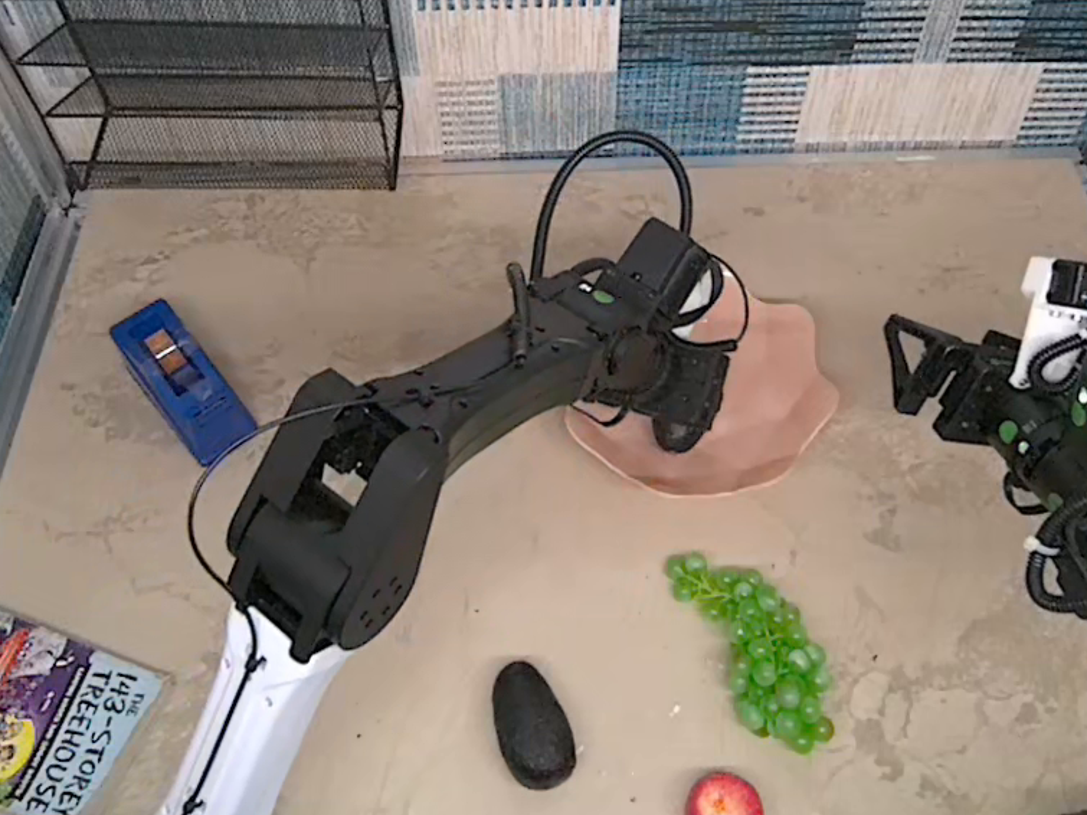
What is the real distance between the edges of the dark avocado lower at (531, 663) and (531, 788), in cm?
8.6
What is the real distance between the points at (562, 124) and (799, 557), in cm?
54.8
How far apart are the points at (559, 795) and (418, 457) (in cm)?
39.5
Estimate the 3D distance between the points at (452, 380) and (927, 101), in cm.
80.1
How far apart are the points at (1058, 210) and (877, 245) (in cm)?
20.8
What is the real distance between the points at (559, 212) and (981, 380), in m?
0.34
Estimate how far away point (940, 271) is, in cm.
113.5
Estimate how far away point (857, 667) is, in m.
0.88
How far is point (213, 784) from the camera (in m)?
0.62
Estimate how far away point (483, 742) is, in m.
0.83
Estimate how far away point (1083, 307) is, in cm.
72.1
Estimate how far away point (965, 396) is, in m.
0.74
